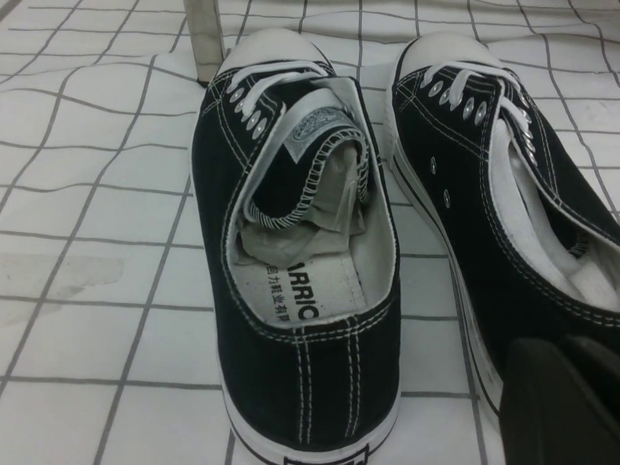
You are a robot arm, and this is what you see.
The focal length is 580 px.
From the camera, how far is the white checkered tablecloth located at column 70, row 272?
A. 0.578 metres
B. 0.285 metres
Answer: B. 0.285 metres
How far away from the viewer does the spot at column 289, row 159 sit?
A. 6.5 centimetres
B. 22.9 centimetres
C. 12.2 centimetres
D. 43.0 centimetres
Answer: B. 22.9 centimetres
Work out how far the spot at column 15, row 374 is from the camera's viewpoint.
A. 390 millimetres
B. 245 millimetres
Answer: B. 245 millimetres
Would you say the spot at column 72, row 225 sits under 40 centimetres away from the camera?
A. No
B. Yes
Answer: B. Yes
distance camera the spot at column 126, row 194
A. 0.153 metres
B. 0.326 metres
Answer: B. 0.326 metres
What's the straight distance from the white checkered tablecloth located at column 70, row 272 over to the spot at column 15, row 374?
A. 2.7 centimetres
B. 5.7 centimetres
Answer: B. 5.7 centimetres
